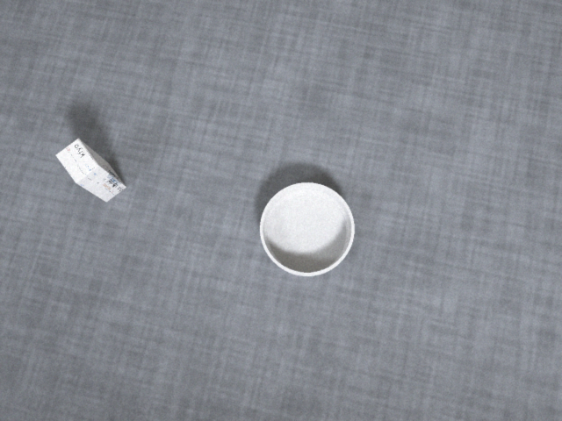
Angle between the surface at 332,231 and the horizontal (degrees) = 0
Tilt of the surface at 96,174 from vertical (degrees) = 1
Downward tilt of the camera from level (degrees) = 77
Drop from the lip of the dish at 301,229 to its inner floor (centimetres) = 2
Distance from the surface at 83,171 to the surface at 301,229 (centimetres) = 16
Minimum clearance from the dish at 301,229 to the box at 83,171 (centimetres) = 12
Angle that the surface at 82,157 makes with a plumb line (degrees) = 90
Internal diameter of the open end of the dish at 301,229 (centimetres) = 7
